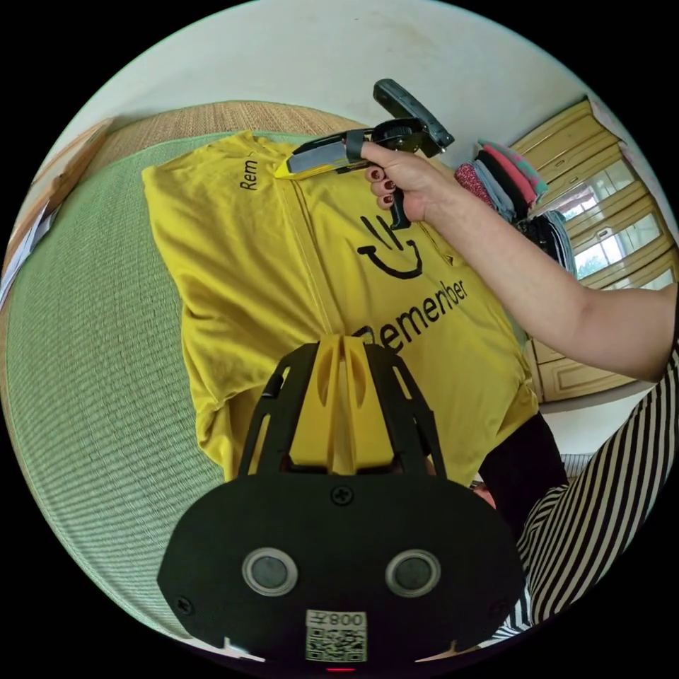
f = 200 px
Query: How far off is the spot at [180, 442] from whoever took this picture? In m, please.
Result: around 0.104m
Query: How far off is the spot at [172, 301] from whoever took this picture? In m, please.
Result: around 0.123m
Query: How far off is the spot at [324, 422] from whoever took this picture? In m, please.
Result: around 0.073m
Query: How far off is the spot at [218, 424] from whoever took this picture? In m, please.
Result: around 0.111m
